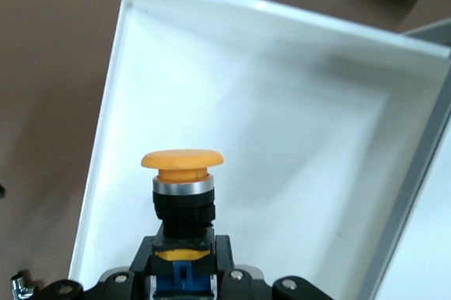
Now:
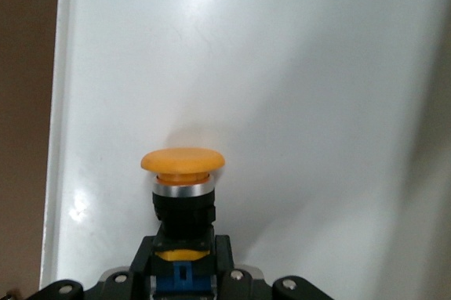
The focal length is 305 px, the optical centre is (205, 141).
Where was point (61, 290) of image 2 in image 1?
on the gripper
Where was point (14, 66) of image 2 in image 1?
[46, 87]
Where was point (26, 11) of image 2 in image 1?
[61, 43]
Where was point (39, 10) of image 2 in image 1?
[73, 44]
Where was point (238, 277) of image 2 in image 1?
on the gripper
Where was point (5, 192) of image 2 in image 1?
[27, 190]
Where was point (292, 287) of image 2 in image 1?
on the gripper
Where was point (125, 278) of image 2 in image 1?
on the gripper
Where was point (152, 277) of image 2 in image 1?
on the gripper
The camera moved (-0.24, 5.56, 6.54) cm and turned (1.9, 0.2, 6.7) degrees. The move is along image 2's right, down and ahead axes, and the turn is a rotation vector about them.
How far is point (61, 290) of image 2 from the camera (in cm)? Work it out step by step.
Match in image 1: it moves with the camera, so can't triangulate
Depth ~ 10.7 cm
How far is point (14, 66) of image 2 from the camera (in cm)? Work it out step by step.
Match in image 1: (46, 87)
Lens distortion: small
Without the rotation = (46, 87) rotated by (-1.9, -0.2, -6.7) degrees = (41, 116)
Shift in y = 116 - 66 = 50 px
Pixels from centre = 116 - 141 = -25 px
Depth = (focal length * move down - pixels from centre * move ahead) / shift = (305 * 5.56 - (-25) * 6.54) / 50 = (1695.8 - (-163.5)) / 50 = 1859.3 / 50 = 37.2 cm
